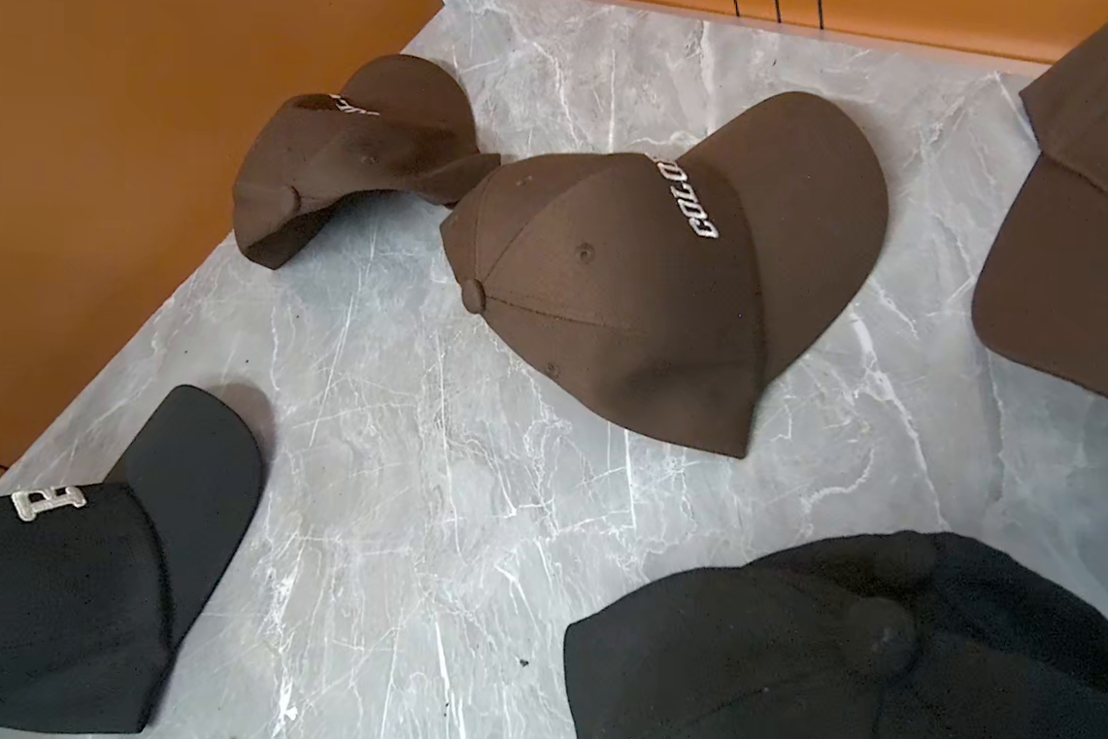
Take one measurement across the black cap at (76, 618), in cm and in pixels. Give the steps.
Physical size ≈ 14.6 cm
Opposite edges: (16, 493), (130, 731)
Size in the image = √((130 - 16)² + (731 - 493)²) = 264 px
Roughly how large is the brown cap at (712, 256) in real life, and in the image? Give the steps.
Physical size ≈ 15.5 cm
Opposite edges: (564, 154), (821, 332)
Size in the image = √((821 - 564)² + (332 - 154)²) = 313 px
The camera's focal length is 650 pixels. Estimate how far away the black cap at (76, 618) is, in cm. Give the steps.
Distance = focal length · physical size / size in the image = 650 · 14.6 / 264 = 35.9 cm
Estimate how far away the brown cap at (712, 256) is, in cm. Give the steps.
Distance = focal length · physical size / size in the image = 650 · 15.5 / 313 = 32.2 cm
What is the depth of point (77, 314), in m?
0.576
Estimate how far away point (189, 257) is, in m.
0.621
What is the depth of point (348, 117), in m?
0.432
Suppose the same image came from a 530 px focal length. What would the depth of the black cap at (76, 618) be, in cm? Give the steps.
Distance = focal length · physical size / size in the image = 530 · 14.6 / 264 = 29.3 cm
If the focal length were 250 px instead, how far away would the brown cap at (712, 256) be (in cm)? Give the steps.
Distance = focal length · physical size / size in the image = 250 · 15.5 / 313 = 12.4 cm
